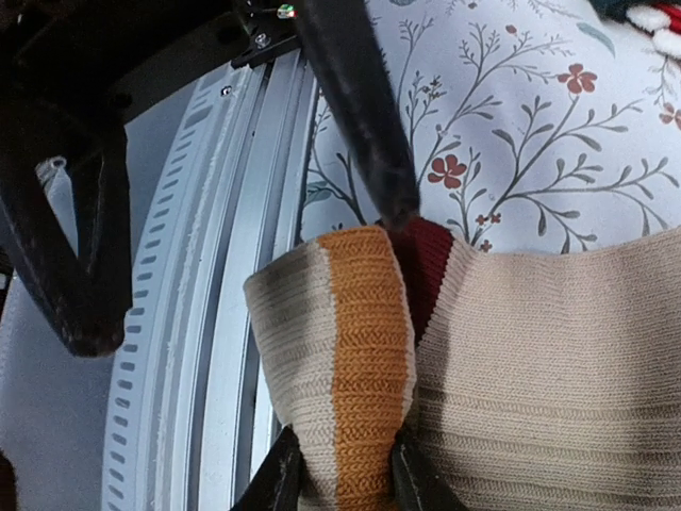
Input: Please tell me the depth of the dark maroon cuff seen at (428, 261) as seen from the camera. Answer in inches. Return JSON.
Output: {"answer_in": 4.2}
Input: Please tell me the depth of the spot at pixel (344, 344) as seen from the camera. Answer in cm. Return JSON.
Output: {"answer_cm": 8.2}
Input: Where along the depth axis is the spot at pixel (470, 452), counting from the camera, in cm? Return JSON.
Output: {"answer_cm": 8.5}
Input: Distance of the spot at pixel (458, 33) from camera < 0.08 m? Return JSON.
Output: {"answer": false}
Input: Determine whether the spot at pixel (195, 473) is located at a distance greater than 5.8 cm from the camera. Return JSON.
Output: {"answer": true}
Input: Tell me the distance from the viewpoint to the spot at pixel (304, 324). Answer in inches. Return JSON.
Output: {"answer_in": 3.5}
